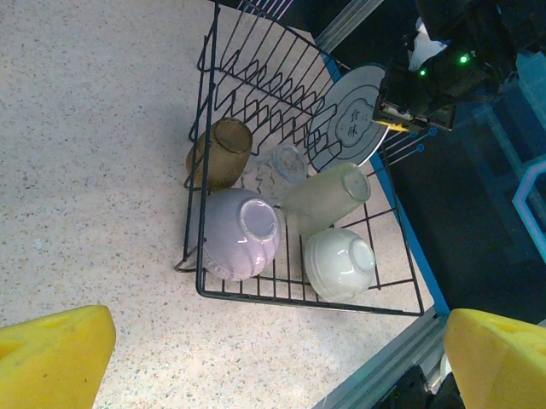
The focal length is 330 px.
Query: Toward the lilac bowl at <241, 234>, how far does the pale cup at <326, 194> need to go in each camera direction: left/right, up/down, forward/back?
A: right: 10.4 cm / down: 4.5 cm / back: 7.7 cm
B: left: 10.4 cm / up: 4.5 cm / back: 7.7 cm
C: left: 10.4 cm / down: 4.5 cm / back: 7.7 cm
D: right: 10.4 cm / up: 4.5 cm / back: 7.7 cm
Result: C
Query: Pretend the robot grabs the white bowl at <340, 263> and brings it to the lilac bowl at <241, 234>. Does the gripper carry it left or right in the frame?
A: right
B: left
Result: B
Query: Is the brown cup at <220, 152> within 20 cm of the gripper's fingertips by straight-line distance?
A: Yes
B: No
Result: B
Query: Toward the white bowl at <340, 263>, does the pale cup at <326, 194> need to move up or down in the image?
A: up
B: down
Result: B
